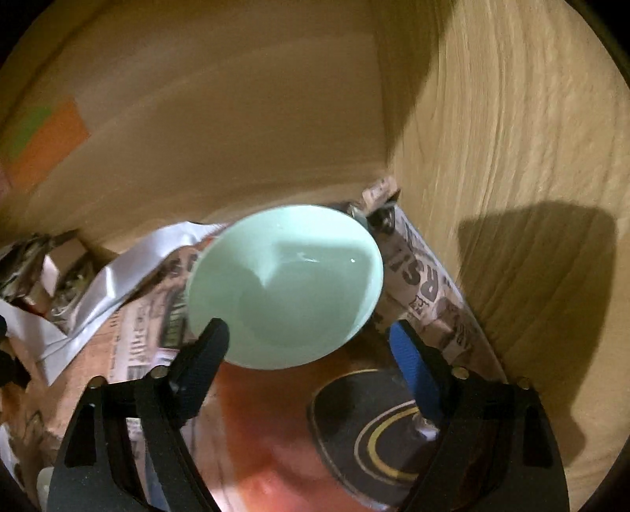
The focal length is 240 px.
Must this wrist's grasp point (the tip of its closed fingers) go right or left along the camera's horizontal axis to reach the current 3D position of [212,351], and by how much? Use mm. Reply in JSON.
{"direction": "left", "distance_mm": 40}

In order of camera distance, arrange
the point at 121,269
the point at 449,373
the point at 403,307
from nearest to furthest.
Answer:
the point at 449,373
the point at 403,307
the point at 121,269

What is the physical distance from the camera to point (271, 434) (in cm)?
12.9

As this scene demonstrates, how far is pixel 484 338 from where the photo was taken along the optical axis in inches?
4.59

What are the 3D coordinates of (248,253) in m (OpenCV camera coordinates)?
(-0.053, -0.007, 0.215)

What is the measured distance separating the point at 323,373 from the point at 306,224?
0.124m

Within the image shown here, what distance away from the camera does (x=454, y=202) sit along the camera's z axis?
133 millimetres

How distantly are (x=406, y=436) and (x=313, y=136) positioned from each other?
25.8cm

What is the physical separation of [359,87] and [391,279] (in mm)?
181

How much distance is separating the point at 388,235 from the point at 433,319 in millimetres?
103

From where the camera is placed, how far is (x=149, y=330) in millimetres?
207

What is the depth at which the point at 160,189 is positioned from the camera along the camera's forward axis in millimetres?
227

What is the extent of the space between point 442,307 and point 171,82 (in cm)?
31.0

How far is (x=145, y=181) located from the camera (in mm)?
216

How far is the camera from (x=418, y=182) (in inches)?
7.00

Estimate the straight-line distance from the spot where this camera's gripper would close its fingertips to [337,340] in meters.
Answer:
0.023

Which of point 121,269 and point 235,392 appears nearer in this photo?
point 235,392

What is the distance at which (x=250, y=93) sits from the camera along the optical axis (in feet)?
0.580

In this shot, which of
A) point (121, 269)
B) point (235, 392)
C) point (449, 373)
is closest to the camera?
point (449, 373)

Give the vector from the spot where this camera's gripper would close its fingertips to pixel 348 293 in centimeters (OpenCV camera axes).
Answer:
(3.0, -1.2, 5.3)

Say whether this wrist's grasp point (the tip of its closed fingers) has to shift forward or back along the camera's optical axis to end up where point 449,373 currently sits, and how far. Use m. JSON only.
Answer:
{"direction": "back", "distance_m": 0.063}

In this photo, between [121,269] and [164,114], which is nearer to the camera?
[164,114]

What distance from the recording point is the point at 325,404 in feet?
0.458

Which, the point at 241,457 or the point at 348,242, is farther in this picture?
the point at 348,242

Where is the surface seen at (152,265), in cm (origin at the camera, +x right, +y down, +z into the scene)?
(-19.6, 0.5, 26.2)

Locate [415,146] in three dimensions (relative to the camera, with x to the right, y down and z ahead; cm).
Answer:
(8.5, -9.0, 16.2)

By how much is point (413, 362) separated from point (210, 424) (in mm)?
148
